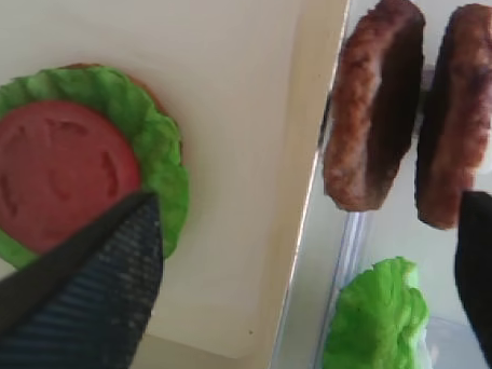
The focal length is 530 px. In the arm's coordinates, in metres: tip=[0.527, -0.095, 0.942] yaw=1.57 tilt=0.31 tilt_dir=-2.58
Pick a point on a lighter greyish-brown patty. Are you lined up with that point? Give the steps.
Lighter greyish-brown patty: pixel (364, 124)
Going straight down, the gripper lands at: (338, 165)
Error right in the picture ≈ 0.009 m
Error up in the picture ≈ 0.016 m
Picture right, in the arm's axes = (cos(yaw), sin(yaw)) = (cos(1.57), sin(1.57)) = (0.001, 1.000)
Picture up, in the arm's axes = (-sin(yaw), cos(yaw)) = (-1.000, 0.001)
Move = error right * picture right + error up * picture up = 0.009 * (0.001, 1.000) + 0.016 * (-1.000, 0.001) = (-0.016, 0.009) m
Target = tip + move = (0.527, -0.095) + (-0.016, 0.009) = (0.511, -0.086) m
Distance to move = sqrt((-0.016)^2 + 0.009^2) = 0.018 m
Lined up (within 0.02 m)? 0.018 < 0.02, so yes
